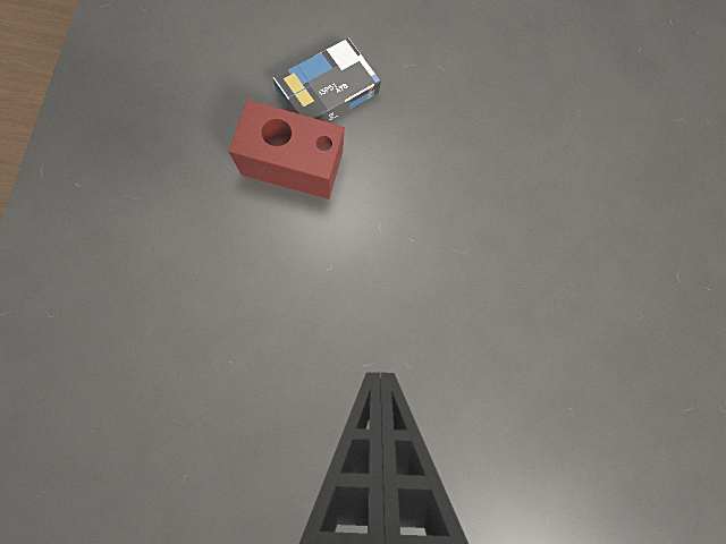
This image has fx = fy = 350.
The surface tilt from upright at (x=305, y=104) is 90°.
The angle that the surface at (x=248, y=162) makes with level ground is 89°.
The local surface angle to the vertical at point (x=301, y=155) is 90°.
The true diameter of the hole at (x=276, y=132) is 1 inch.
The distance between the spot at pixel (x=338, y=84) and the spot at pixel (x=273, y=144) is 3 inches.
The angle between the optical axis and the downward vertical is 11°.
